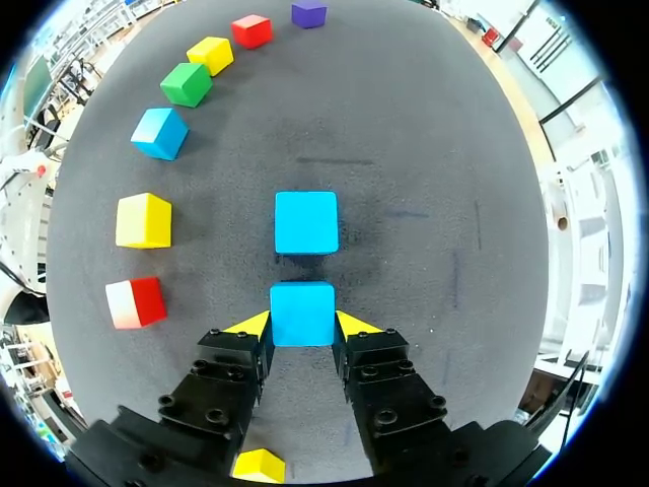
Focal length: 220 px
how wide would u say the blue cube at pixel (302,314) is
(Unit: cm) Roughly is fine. 3
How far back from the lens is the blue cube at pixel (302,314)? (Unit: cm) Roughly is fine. 9
